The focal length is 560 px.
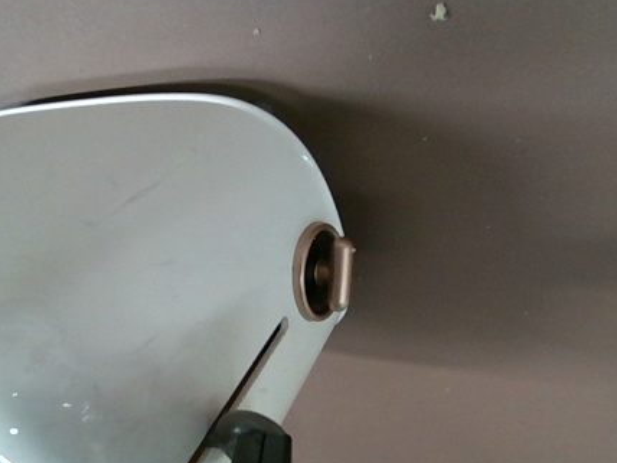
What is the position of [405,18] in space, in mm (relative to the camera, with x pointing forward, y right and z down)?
(195, 33, -73)

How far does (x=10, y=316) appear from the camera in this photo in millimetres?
139

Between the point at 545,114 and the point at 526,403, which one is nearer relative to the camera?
the point at 545,114

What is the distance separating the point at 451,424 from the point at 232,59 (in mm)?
229

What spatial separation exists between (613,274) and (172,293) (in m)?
0.17

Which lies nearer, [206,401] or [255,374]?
[206,401]

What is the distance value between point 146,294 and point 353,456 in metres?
0.27

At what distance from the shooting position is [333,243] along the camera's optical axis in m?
0.22

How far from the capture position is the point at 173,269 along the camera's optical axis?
0.16 m

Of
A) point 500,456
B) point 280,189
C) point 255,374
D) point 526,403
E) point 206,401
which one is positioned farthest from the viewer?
point 500,456

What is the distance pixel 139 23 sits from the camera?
0.24 m

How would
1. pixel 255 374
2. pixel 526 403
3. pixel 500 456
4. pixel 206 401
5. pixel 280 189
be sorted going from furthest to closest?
1. pixel 500 456
2. pixel 526 403
3. pixel 280 189
4. pixel 255 374
5. pixel 206 401

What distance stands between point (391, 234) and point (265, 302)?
0.08 meters

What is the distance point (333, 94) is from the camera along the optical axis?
0.22m

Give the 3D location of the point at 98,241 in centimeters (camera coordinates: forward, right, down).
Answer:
(16.1, -6.1, 0.3)

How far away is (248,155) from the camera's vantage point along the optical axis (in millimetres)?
205

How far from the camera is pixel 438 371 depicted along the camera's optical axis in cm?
29.3

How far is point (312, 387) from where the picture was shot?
0.35 metres

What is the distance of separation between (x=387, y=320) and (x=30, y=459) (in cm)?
18.8

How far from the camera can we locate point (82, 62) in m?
0.27

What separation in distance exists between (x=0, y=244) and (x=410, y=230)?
6.29 inches

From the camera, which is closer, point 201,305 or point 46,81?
point 201,305

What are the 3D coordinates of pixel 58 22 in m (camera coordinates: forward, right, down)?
(0.259, -0.115, -0.096)
